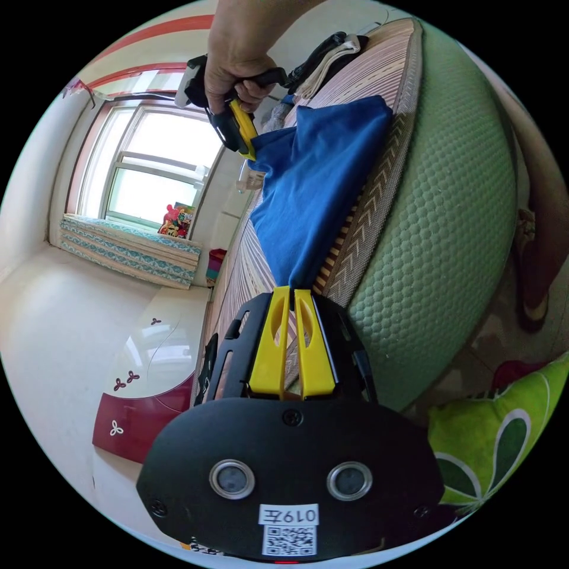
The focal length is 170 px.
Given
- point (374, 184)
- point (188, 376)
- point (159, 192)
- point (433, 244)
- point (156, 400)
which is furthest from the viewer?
point (159, 192)

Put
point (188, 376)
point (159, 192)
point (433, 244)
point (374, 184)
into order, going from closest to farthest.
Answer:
point (433, 244) → point (374, 184) → point (188, 376) → point (159, 192)

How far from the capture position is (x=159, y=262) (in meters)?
2.759

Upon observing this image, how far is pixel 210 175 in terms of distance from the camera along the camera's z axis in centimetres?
252.0

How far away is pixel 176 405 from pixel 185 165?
3970mm

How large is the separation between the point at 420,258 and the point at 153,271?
12.949ft

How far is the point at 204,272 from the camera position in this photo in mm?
3320

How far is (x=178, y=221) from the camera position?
2959 millimetres

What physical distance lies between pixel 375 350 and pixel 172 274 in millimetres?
3737

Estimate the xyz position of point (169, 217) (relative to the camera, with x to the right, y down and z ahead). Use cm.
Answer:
(-261.2, -159.2, 288.6)

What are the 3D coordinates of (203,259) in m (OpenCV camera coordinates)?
(-1.789, -0.647, 3.209)

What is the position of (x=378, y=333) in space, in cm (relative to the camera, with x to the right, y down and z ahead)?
(10.8, 5.3, 17.8)

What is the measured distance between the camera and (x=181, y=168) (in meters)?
2.448

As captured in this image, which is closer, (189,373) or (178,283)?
(189,373)

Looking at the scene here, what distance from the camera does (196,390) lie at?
1243 mm

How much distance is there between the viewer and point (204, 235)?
3.027 metres

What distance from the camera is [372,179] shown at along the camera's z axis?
0.594ft

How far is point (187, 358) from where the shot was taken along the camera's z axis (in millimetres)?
1589

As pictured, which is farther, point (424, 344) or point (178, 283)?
point (178, 283)

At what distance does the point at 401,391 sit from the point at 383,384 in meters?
0.033

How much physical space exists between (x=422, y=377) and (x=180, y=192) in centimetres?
421.3

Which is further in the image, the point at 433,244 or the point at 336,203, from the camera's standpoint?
the point at 336,203

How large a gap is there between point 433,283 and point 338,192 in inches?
6.33
